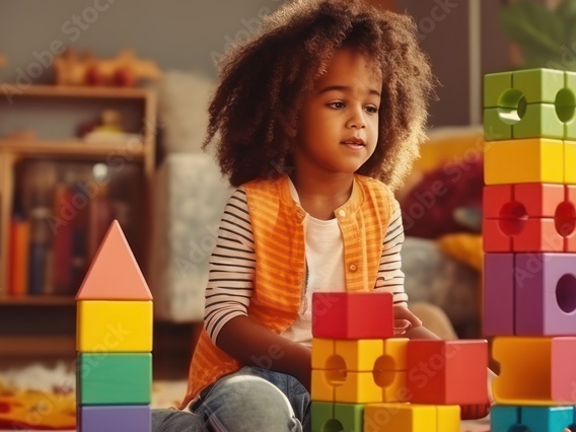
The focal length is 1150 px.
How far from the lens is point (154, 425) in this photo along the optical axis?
1.52 m

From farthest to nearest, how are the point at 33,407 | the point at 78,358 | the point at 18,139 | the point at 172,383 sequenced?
the point at 18,139, the point at 172,383, the point at 33,407, the point at 78,358

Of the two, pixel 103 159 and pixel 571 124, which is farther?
pixel 103 159

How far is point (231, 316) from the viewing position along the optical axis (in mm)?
1561

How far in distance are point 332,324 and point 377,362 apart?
8 centimetres

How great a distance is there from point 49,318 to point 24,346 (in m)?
0.15

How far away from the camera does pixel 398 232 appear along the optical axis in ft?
5.67

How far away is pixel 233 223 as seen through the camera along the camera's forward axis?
1611mm

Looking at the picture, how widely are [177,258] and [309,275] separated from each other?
6.27 ft

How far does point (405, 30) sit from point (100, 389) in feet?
2.40

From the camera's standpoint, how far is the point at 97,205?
431 centimetres

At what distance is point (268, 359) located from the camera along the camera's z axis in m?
1.54

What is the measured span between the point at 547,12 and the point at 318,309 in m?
2.68

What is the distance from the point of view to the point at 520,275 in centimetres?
127

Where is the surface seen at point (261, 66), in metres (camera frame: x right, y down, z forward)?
(-0.04, -0.22, 1.68)

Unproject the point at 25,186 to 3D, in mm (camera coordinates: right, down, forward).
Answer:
(-976, -111, 4325)

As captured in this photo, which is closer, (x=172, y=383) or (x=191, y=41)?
(x=172, y=383)

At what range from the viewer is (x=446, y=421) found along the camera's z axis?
4.37ft

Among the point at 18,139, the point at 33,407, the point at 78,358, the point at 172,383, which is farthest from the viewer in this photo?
the point at 18,139

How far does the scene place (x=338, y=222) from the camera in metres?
1.65

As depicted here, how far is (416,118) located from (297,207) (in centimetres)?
26

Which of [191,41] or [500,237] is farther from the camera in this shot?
[191,41]

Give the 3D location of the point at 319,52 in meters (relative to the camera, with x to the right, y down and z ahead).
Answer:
(0.04, -0.23, 1.60)
